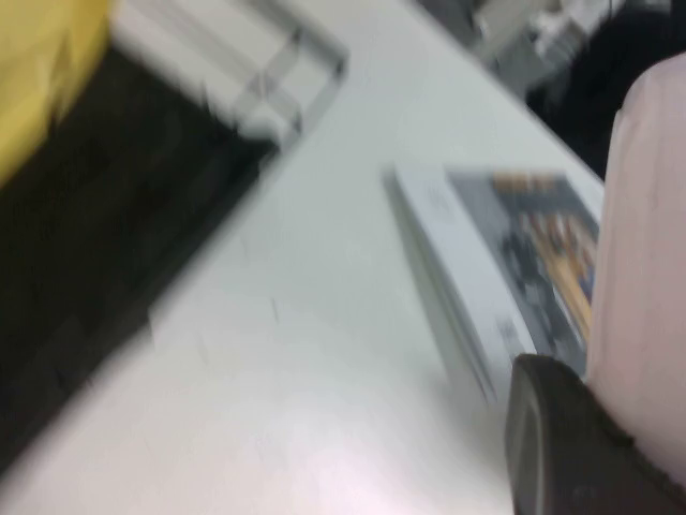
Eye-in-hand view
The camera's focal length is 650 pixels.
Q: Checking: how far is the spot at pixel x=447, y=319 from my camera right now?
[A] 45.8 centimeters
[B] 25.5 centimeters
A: [A]
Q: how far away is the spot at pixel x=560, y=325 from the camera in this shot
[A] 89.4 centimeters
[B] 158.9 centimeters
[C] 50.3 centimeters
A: [C]
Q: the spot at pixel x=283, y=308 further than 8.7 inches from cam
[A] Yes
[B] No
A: [A]
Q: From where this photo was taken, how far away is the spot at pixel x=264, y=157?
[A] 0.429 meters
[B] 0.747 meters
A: [A]
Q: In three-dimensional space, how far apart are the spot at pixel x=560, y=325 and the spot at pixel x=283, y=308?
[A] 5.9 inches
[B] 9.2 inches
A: [B]
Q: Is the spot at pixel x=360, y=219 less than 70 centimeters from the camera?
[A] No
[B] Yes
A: [B]
